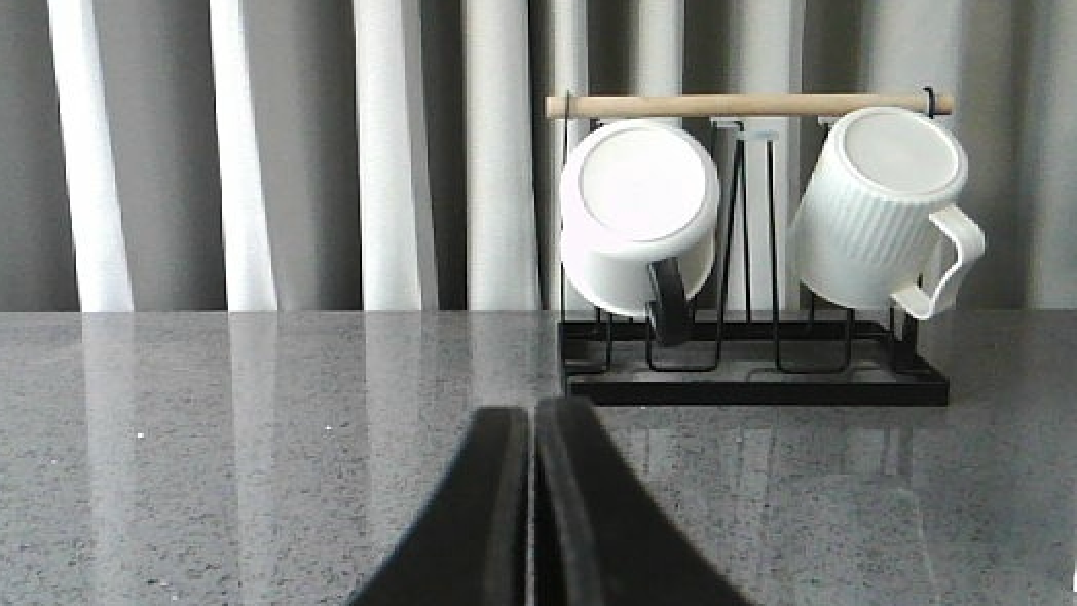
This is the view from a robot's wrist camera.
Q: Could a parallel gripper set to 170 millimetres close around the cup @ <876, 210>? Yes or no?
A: Yes.
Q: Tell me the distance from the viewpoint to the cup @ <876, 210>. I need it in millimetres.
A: Approx. 550 millimetres.
